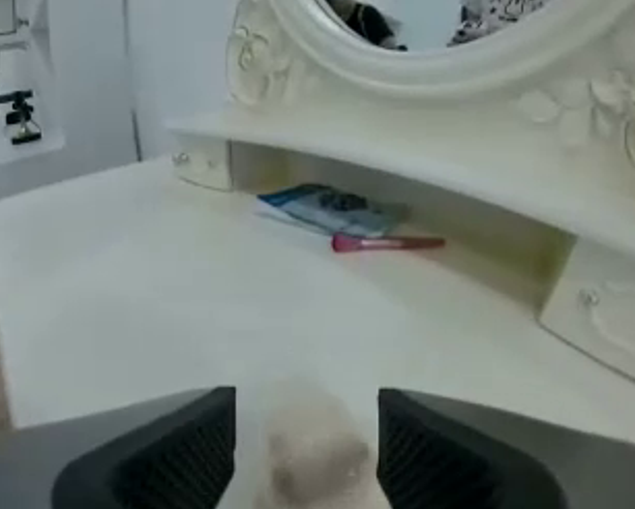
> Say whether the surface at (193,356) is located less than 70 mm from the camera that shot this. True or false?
false
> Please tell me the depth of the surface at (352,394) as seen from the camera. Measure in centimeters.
roughly 16.9 cm
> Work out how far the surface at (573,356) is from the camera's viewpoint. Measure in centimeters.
roughly 18.6 cm
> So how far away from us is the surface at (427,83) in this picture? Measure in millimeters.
roughly 294 mm
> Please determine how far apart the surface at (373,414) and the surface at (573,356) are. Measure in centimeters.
roughly 15.5 cm
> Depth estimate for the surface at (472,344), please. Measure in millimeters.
roughly 201 mm
